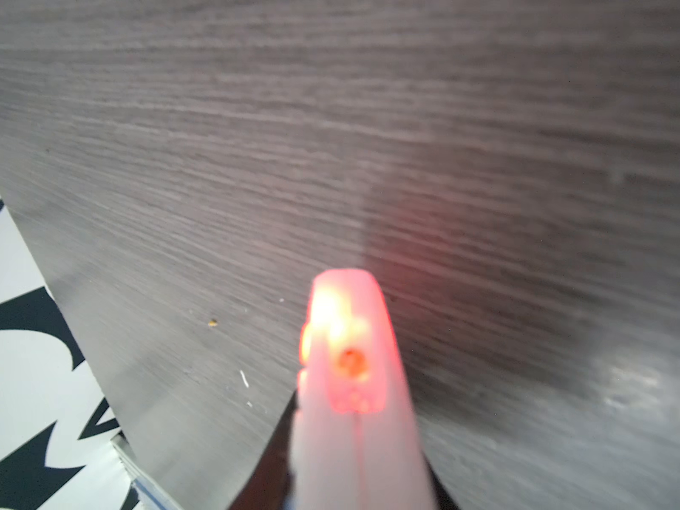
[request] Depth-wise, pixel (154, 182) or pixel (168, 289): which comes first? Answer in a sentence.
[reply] Pixel (154, 182) is in front.
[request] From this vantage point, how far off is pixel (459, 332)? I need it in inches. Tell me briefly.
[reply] About 2.8 inches from the camera.
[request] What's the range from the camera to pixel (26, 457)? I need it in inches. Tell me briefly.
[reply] 14.0 inches from the camera.
